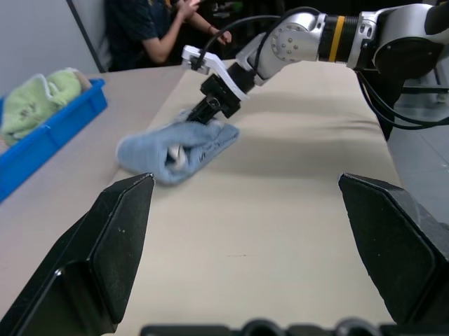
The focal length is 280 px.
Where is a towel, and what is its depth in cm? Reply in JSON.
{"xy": [172, 152], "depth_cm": 36.4}
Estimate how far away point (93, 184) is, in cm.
41.9
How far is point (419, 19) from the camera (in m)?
0.279
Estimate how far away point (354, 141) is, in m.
0.379
